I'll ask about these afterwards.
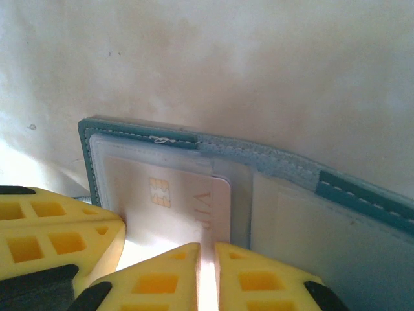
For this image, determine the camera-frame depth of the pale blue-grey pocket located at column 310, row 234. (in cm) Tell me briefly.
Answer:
7.7 cm from the camera.
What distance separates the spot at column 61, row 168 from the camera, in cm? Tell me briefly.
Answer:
Close to 13.5 cm.
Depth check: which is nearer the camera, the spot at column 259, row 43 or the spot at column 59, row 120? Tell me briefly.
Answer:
Looks like the spot at column 259, row 43.
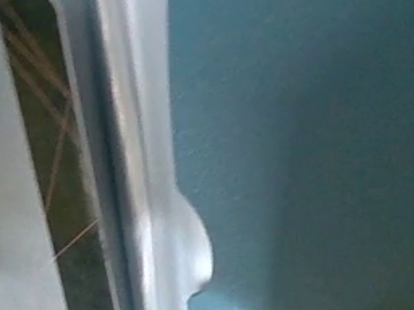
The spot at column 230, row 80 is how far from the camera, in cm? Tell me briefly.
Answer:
About 8.8 cm.
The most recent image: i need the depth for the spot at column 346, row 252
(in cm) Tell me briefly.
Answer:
8.7 cm from the camera.
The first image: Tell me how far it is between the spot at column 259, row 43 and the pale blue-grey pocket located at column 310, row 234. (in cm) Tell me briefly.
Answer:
roughly 5.7 cm
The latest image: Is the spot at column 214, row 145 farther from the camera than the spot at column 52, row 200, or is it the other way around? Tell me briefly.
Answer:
The spot at column 52, row 200, it's more distant.
